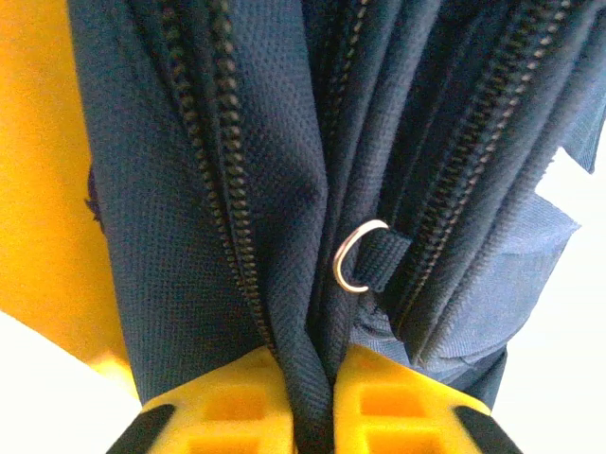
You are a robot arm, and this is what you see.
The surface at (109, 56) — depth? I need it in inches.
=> I'd say 2.2 in.
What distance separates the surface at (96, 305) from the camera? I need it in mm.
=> Maybe 81 mm.
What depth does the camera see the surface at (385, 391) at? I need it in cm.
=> It's 7.0 cm away.
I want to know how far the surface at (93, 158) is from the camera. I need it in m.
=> The camera is 0.064 m from the surface at (93, 158).
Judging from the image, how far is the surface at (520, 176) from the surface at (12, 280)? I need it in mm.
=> Approximately 94 mm.
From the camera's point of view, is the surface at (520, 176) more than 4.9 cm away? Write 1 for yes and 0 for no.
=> 1
